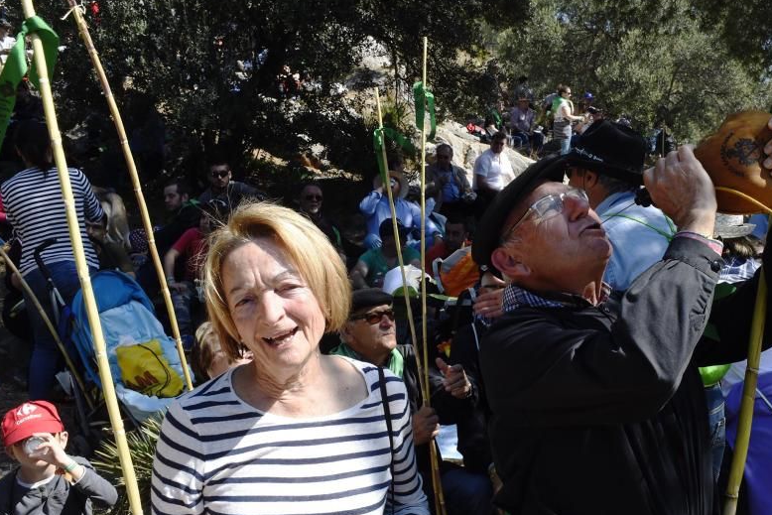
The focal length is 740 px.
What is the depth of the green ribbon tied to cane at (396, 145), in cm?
346.3
